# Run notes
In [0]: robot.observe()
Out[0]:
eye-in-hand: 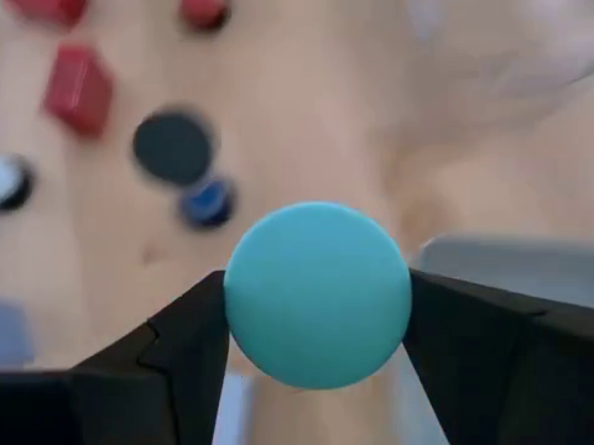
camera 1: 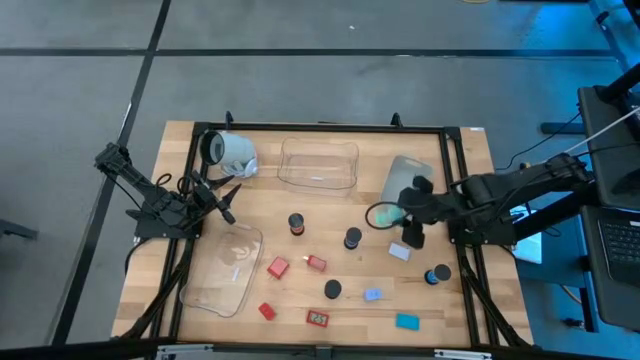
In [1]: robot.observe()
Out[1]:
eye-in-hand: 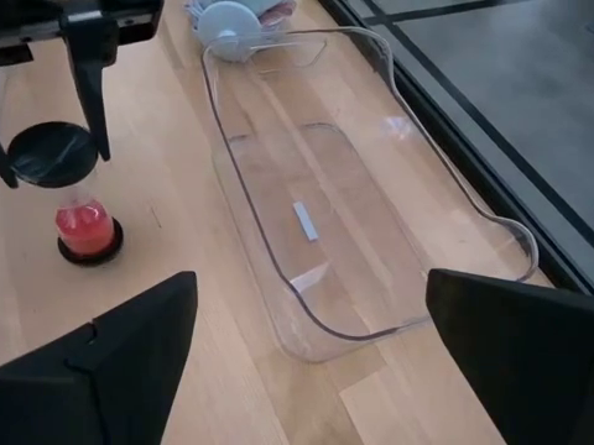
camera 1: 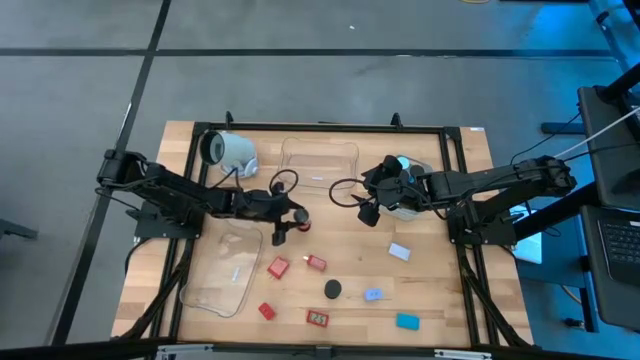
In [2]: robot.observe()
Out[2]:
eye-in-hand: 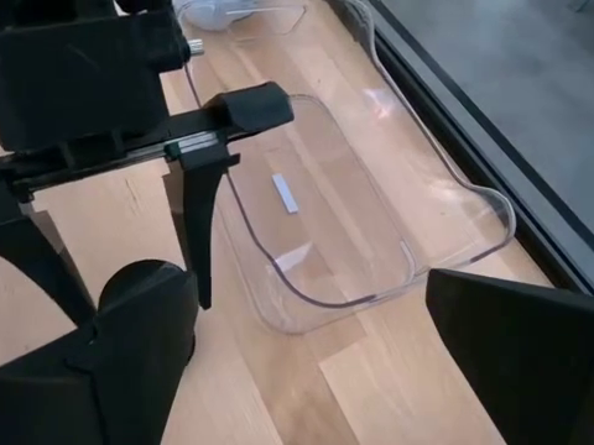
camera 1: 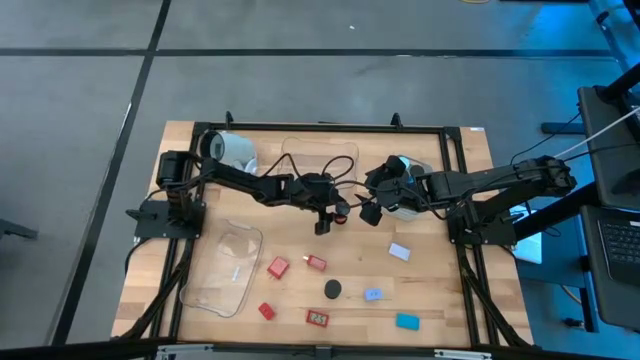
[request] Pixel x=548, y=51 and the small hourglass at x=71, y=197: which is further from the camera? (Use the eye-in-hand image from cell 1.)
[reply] pixel x=548, y=51
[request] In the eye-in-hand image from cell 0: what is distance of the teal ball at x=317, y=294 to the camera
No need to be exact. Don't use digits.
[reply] nine centimetres
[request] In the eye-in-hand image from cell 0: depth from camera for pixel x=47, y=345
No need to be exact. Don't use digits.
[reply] twenty-eight centimetres
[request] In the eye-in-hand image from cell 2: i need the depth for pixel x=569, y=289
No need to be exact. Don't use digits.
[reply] thirty-eight centimetres
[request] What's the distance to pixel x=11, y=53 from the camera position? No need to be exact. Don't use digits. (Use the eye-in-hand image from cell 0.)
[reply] thirty-five centimetres
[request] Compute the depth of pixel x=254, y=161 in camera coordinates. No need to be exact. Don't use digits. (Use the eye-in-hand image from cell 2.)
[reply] thirty-eight centimetres
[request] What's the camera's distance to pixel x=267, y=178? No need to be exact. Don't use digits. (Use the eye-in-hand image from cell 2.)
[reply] thirty-seven centimetres
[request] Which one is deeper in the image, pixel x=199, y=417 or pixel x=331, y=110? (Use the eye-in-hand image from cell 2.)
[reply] pixel x=331, y=110
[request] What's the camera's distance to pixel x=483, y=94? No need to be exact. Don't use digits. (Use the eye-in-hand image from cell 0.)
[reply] thirty-six centimetres
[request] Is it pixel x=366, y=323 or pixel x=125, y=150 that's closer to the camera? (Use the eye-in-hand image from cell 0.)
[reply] pixel x=366, y=323
